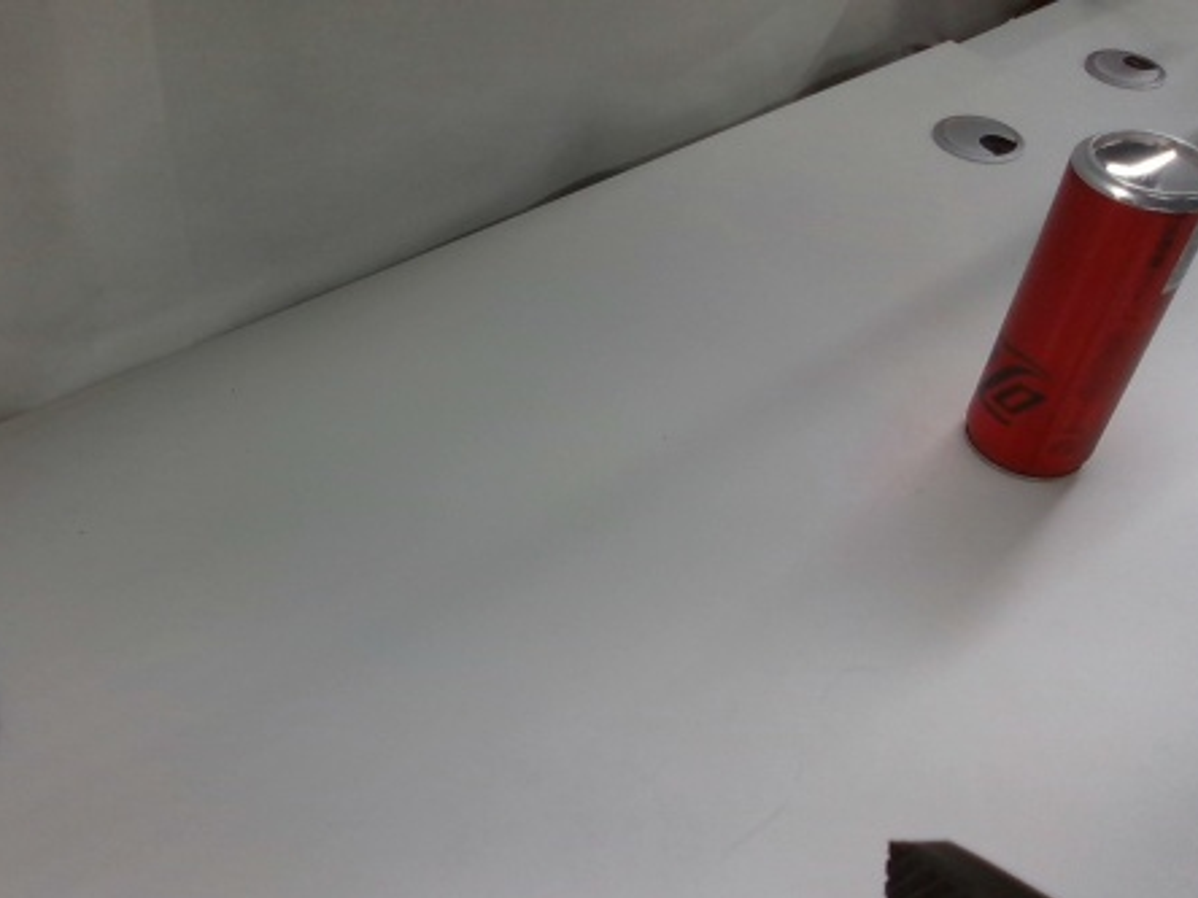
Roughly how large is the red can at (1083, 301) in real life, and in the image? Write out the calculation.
Physical size ≈ 13.5 cm
Edge pixels: (999, 465), (1167, 139)
Size in pixels = √((1167 − 999)² + (465 − 139)²) = 367 px
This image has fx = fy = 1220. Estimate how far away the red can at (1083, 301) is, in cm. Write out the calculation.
Distance from the camera = focal length × physical size ÷ size in pixels = 1220 × 13.5 ÷ 367 = 44.9 cm
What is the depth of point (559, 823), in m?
0.406
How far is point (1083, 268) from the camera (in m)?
0.443
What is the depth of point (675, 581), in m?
0.468
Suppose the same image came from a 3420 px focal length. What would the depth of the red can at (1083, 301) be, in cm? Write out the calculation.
Distance from the camera = focal length × physical size ÷ size in pixels = 3420 × 13.5 ÷ 367 = 125.8 cm
